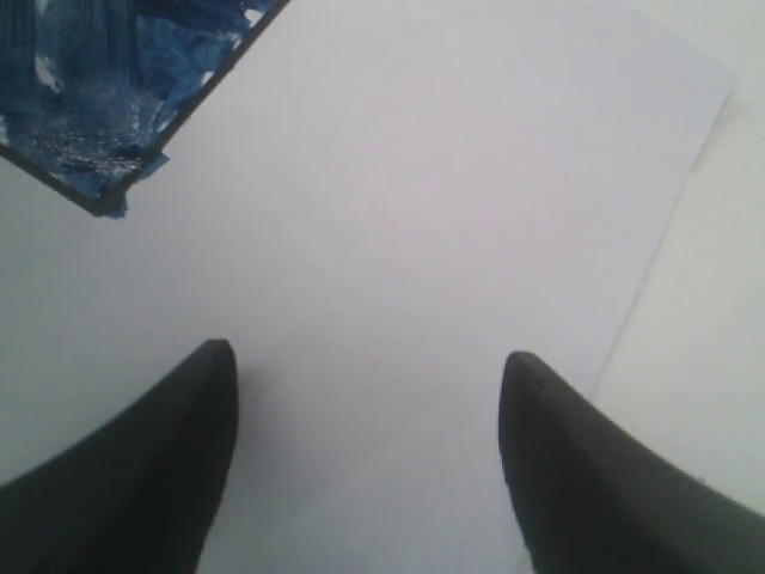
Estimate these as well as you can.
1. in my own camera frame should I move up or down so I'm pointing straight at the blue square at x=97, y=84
Shift up, then it points at the blue square at x=97, y=84.
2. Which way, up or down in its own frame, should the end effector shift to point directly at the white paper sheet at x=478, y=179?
For pointing at the white paper sheet at x=478, y=179, the required vertical shift in the tool frame is up.
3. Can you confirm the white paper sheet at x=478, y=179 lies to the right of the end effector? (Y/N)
Y
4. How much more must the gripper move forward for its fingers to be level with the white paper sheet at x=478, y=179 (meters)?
0.051 m ahead.
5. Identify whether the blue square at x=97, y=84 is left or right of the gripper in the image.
Left, I think.
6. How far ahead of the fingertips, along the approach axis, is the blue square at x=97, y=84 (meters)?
Looks like 0.051 m.
